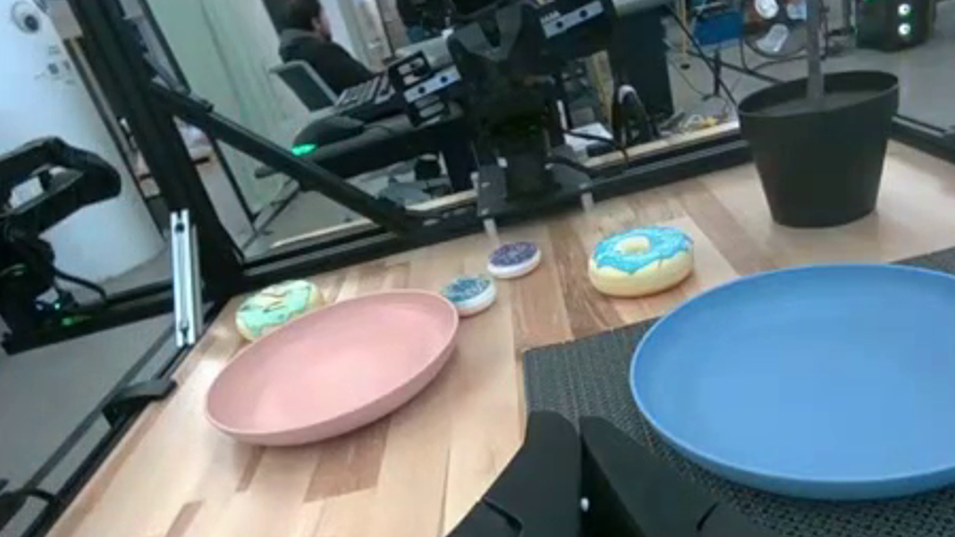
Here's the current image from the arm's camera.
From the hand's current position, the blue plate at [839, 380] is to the right.
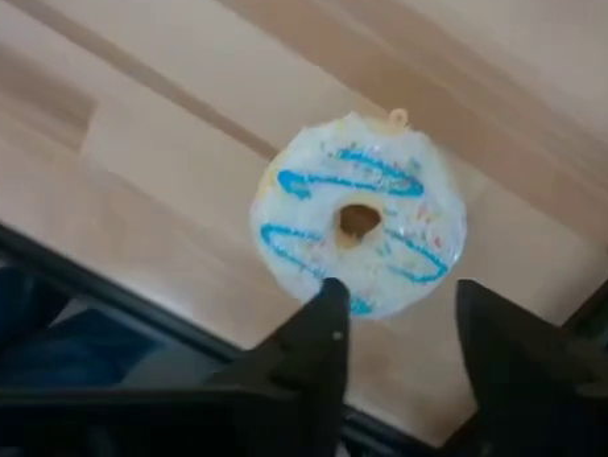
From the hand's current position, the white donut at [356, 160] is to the left.
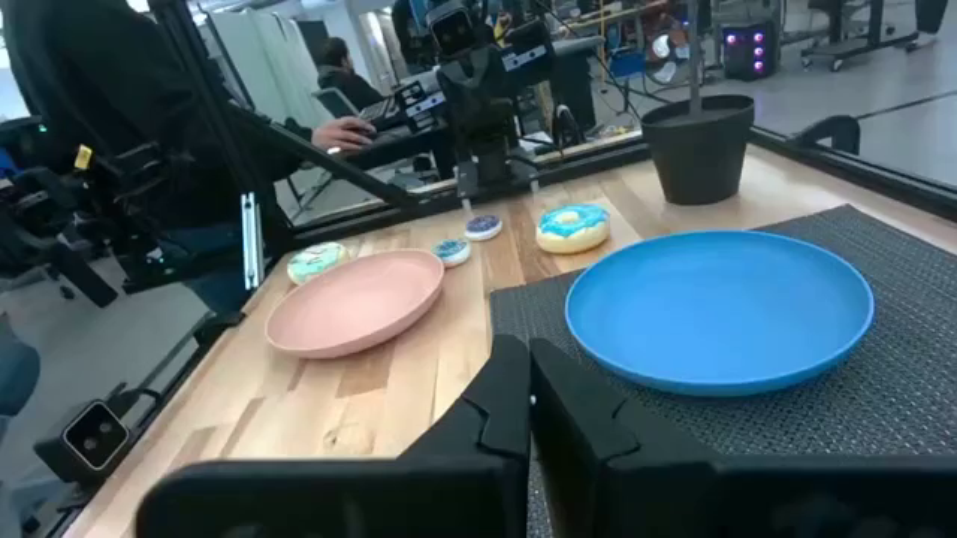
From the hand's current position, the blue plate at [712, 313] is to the right.
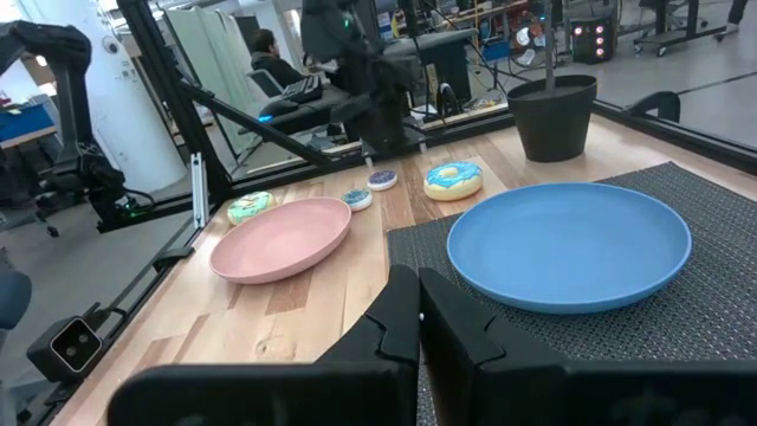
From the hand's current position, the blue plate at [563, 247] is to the right.
